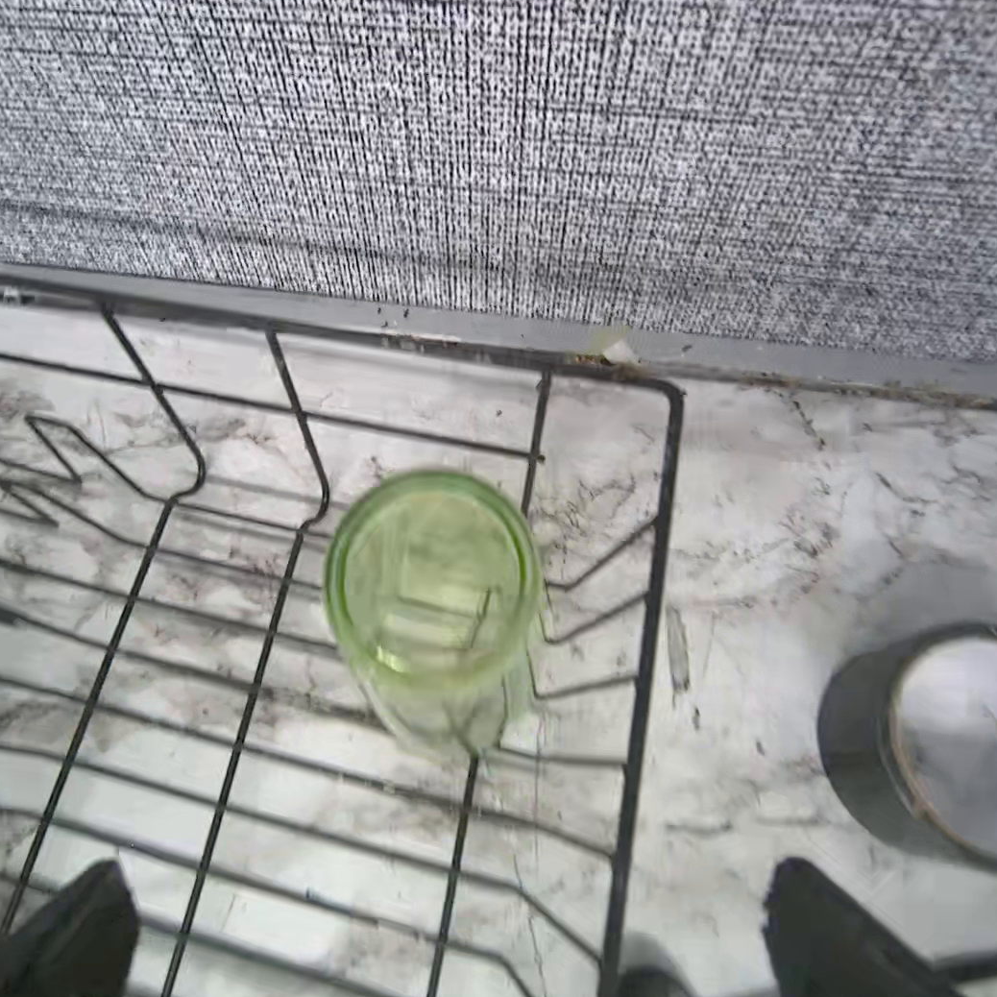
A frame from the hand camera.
Question: Measure the gap from the fingertips to the tall translucent green cup. A rough figure will do.
Answer: The gap is 9 cm.

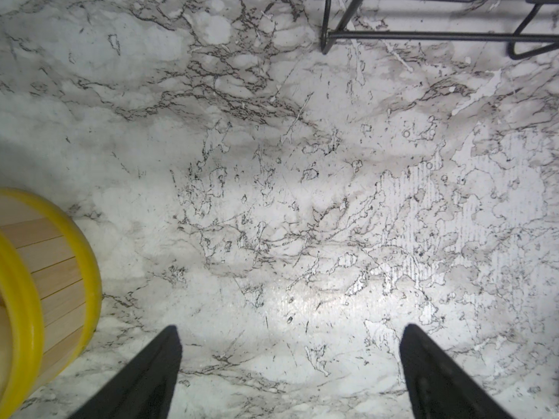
Question: Measure the gap from the fingertips to the round yellow plate at (26,277). A rough figure will do.
Answer: The gap is 19 cm.

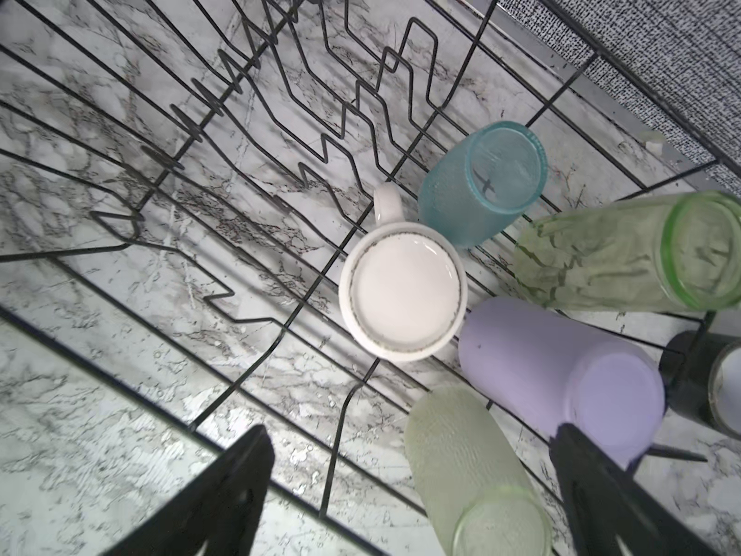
Question: Measure the gap from the fingertips to the black tape roll at (730,384). A rough figure will do.
Answer: The gap is 39 cm.

